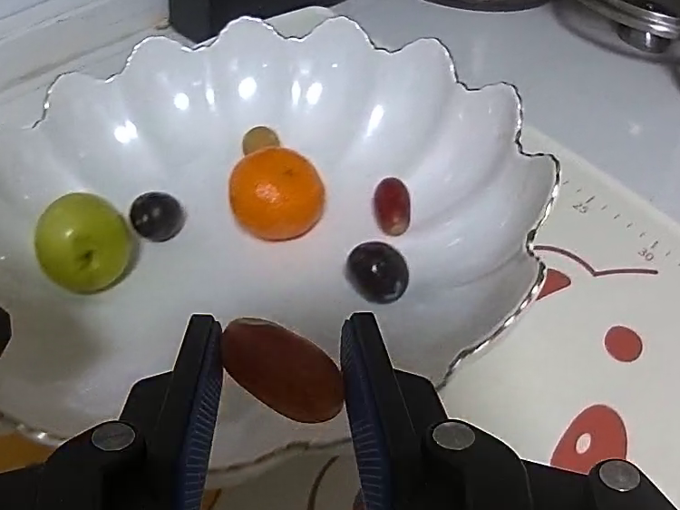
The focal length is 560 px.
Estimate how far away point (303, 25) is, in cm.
48.5
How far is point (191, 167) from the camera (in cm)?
34.0
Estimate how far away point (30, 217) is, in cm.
28.4
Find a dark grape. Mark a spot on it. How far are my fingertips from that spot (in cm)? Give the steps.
Where the fingertips would meet: pixel (284, 337), depth ≈ 12.9 cm
Dark grape: pixel (159, 216), depth ≈ 28.3 cm
Ahead = object depth - fingertip depth = 28.3 - 12.9 = 15.4 cm
Right of the fingertips ≈ -6.3 cm
Down from the fingertips ≈ -2.0 cm
Total distance = √(ahead² + right² + down²) = √(15.4² + (-6.3)² + (-2.0)²) = 16.8 cm
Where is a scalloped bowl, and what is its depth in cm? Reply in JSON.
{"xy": [370, 113], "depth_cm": 32.8}
